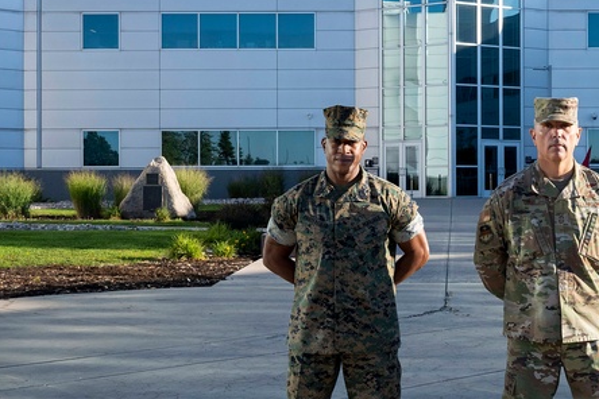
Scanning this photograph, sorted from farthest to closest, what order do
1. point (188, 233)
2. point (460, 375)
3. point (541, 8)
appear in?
point (541, 8) > point (188, 233) > point (460, 375)

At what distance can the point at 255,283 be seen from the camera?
630 inches

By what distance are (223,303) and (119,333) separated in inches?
95.6

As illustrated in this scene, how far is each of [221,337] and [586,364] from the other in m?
6.72

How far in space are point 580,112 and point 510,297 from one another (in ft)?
131

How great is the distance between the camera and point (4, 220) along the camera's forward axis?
30.7 m

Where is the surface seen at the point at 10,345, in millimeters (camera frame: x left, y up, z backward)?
(2672, -1367, -10655)

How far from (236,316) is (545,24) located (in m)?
37.4

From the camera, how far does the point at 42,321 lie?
488 inches

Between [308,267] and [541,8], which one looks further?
[541,8]

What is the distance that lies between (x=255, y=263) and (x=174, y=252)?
1471mm

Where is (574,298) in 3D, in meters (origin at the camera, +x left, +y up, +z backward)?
(-1.15, -0.42, -4.52)

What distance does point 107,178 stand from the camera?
47674mm

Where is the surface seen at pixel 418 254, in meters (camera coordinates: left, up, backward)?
(-0.52, -0.24, -4.78)

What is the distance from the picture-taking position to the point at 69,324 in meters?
12.2

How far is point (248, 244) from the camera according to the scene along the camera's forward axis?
21.5 metres

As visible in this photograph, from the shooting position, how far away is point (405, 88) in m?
46.2

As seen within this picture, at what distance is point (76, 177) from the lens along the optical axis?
33.1 m

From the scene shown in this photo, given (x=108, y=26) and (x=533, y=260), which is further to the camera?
(x=108, y=26)

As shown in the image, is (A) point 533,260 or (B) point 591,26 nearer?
(A) point 533,260

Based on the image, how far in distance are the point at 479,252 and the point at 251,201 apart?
1164 inches

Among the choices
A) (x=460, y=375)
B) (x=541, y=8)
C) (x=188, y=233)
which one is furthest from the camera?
(x=541, y=8)

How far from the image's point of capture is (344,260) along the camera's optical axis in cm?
465
